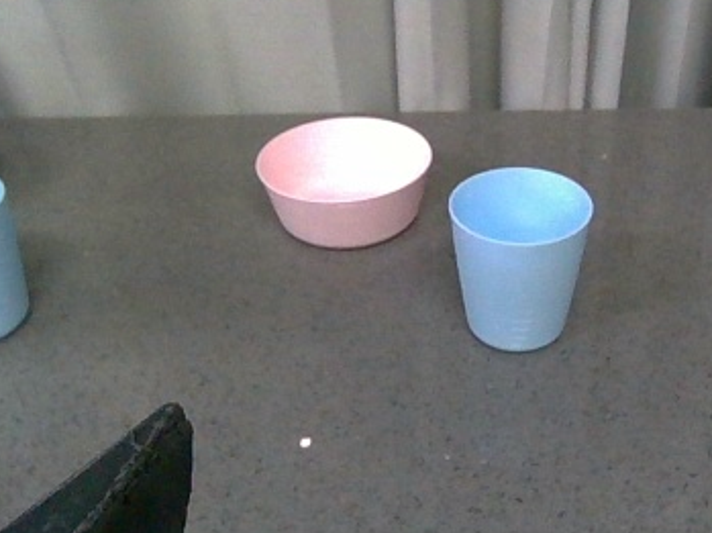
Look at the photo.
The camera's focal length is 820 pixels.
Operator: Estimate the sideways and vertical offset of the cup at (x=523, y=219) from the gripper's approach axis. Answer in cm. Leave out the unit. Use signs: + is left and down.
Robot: (-2.9, 15.6)
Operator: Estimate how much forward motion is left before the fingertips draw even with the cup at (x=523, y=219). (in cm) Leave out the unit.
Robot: 34.0
